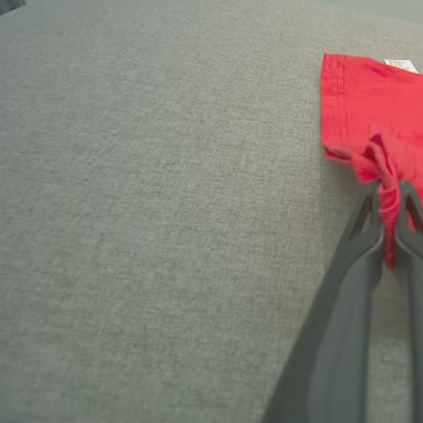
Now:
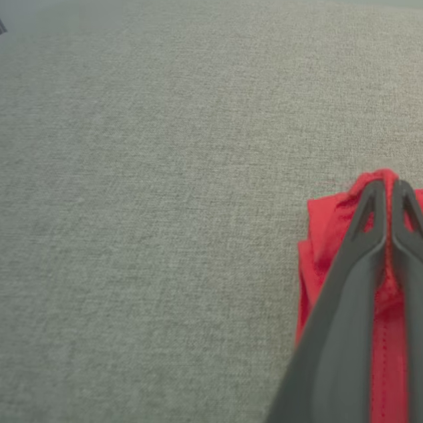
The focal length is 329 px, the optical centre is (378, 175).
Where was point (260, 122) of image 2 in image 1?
[271, 92]
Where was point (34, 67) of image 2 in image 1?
[74, 27]
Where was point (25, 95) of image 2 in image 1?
[65, 48]
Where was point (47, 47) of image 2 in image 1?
[85, 13]
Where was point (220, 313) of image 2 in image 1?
[227, 226]
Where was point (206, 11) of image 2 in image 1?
[229, 0]
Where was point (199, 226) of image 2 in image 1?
[214, 162]
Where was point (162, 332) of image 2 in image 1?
[178, 234]
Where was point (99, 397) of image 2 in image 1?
[121, 276]
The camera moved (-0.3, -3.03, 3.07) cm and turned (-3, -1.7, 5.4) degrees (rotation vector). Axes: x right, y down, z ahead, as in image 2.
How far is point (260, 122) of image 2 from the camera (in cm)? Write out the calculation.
Match in image 1: (271, 92)
Lens distortion: small
With the camera's turn undone = (271, 92) rotated by (3, 1.7, -5.4) degrees = (272, 84)
Parallax in y = 84 - 122 = -38 px
Pixels from centre = 84 - 175 = -91 px
Depth = (focal length × move down - pixels from centre × move ahead) / parallax = (329 × (-3.03) - (-91) × 3.07) / (-38) = (-996.87 - (-279.37)) / (-38) = -717.5 / (-38) = 18.9 cm
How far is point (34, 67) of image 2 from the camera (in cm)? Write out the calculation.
Match in image 1: (74, 27)
Lens distortion: too large to triangulate
Depth by eye ≈ 20.7 cm
